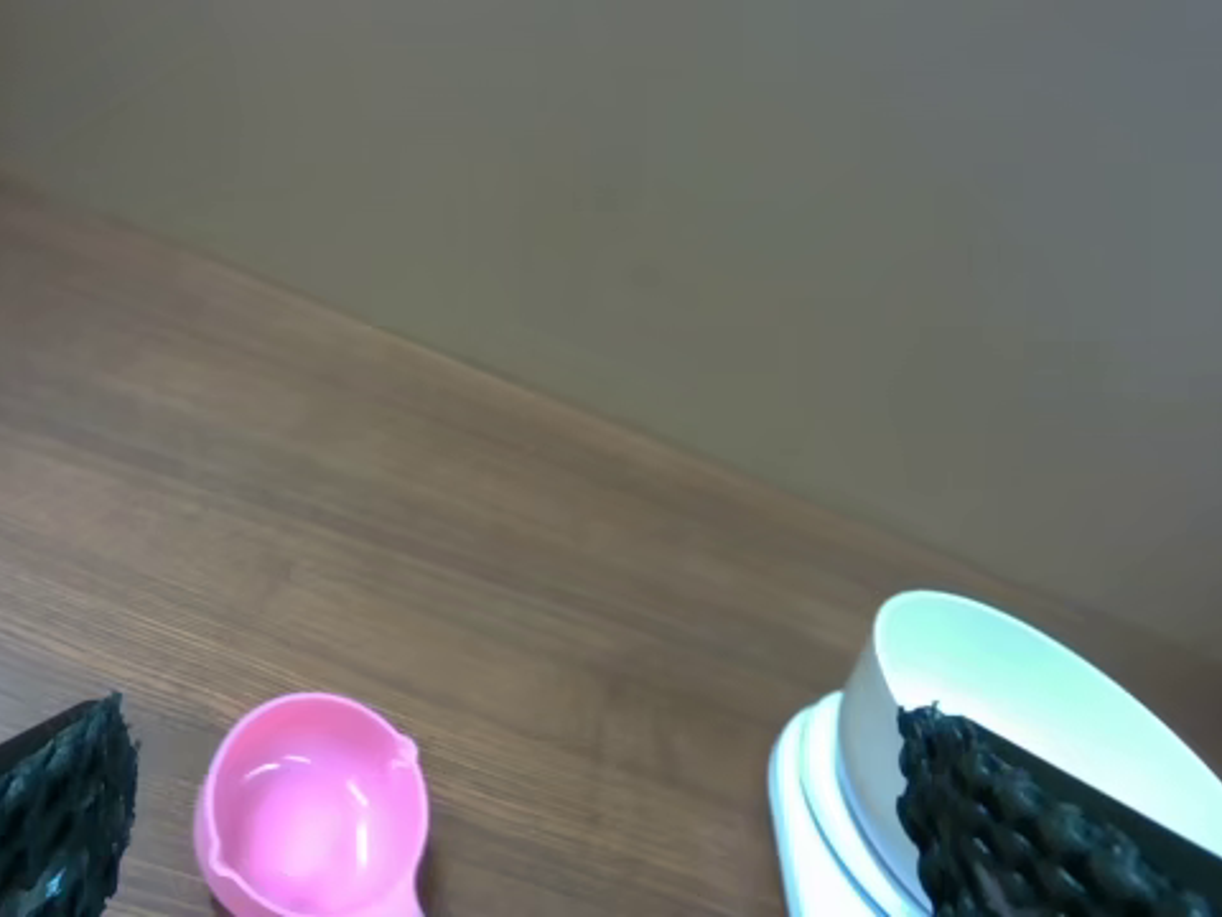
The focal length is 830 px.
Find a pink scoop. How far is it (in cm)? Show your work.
Position in the image: (311, 806)
Opposite edges: (197, 804), (426, 804)
Size in pixels = 426 - 197 = 229 px
Actual size ≈ 7.4 cm
Depth = focal length · actual size / size in pixels = 830 · 7.4 / 229 = 26.8 cm
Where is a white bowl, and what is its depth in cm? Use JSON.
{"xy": [955, 658], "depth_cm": 39.1}
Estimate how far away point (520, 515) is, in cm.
49.7
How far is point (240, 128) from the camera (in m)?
0.57
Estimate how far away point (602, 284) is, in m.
0.60
